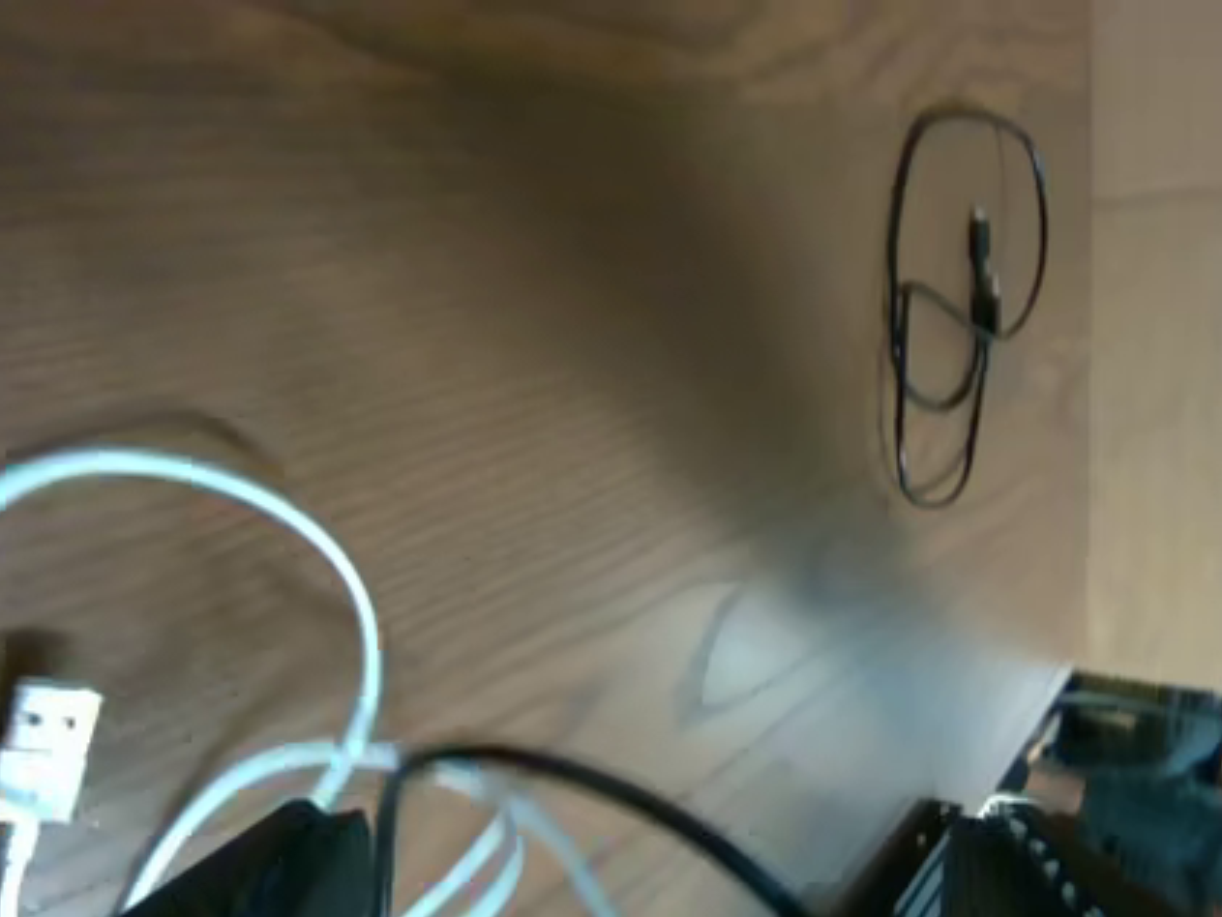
Input: What's the camera's distance to the plug at pixel (39, 758)? Answer in inches. Format: JSON
Output: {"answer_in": 7.0}
Input: Figure out the length of the plug at pixel (39, 758). Answer in inches. Format: JSON
Output: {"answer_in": 1.1}
